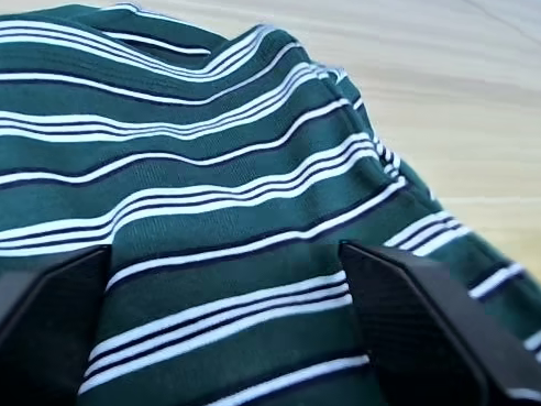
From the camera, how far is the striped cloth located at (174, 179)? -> roughly 124 mm
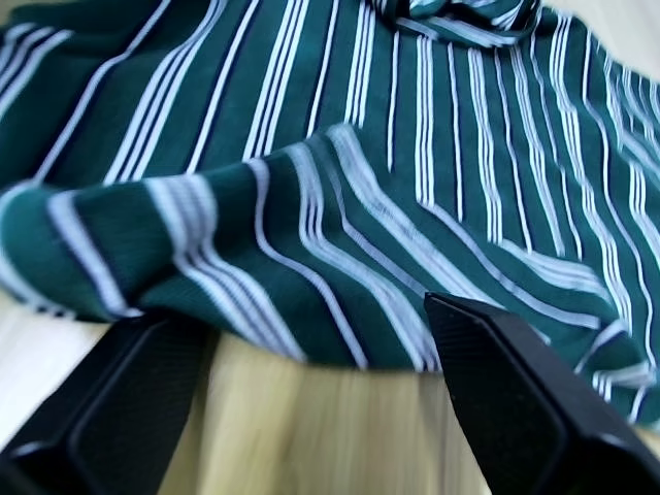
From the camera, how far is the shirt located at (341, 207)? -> roughly 120 mm
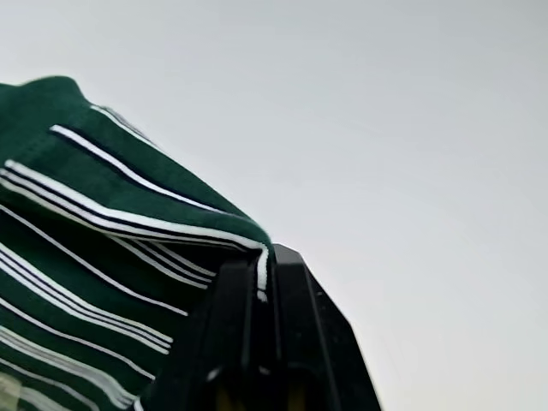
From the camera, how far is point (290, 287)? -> roughly 66 mm
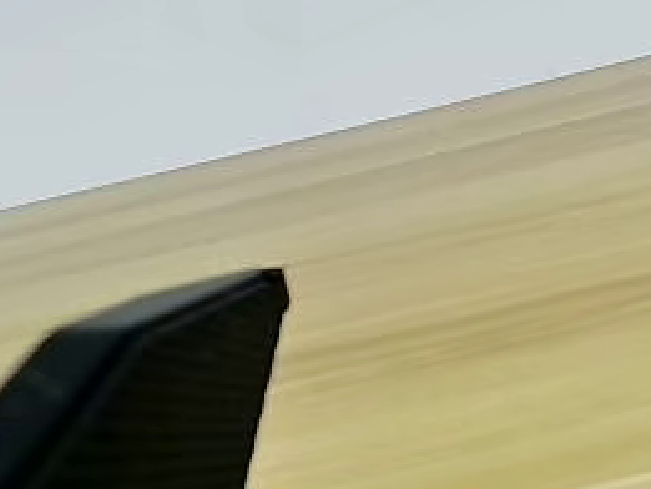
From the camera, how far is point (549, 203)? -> roughly 362 mm
